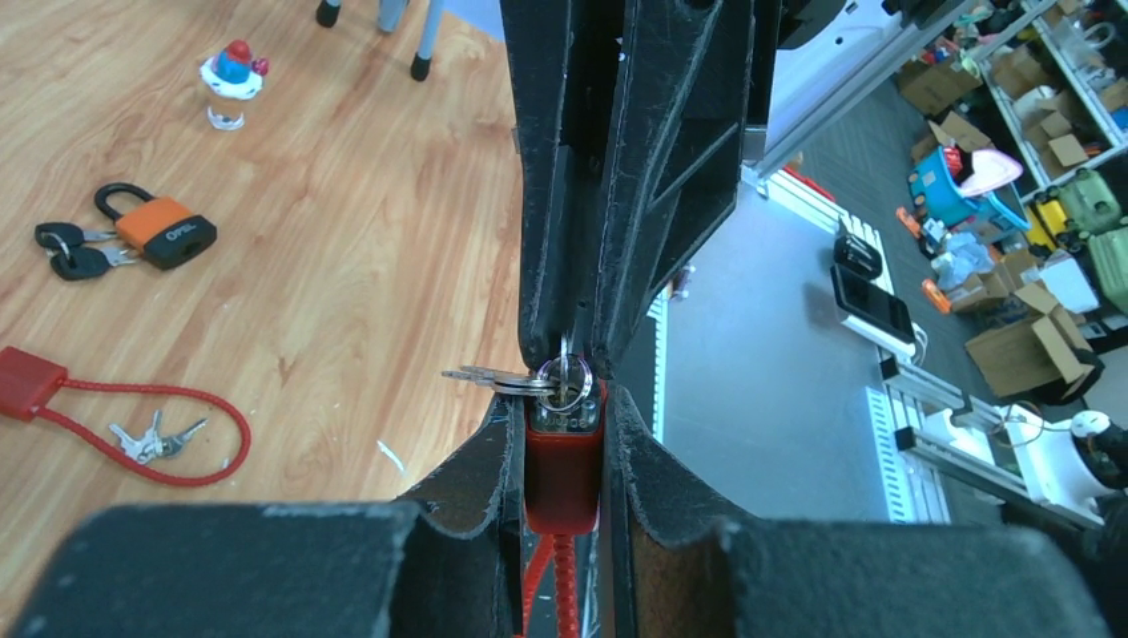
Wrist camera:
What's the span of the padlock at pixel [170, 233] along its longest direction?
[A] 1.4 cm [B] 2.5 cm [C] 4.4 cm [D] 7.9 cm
[D] 7.9 cm

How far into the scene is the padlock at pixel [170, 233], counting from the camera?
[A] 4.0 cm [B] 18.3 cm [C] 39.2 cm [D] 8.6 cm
[C] 39.2 cm

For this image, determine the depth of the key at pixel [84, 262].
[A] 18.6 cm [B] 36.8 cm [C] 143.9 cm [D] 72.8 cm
[B] 36.8 cm

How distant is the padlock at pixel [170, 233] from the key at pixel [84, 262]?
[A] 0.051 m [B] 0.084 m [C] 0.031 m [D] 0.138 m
[A] 0.051 m

